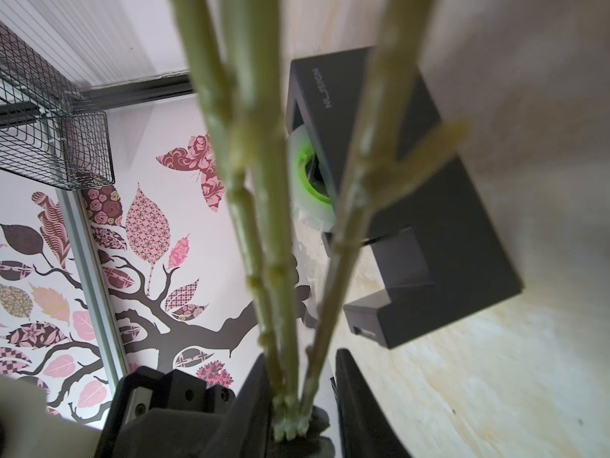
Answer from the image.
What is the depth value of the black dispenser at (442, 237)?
~10.2 cm
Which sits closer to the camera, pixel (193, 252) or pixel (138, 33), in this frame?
pixel (138, 33)
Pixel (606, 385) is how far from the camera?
~8.2 cm
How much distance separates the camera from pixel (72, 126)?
~53.1 cm
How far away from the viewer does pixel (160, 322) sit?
~58.7 cm
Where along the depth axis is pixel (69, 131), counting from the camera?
~53.2 cm
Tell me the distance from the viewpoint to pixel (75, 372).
~55.3 cm
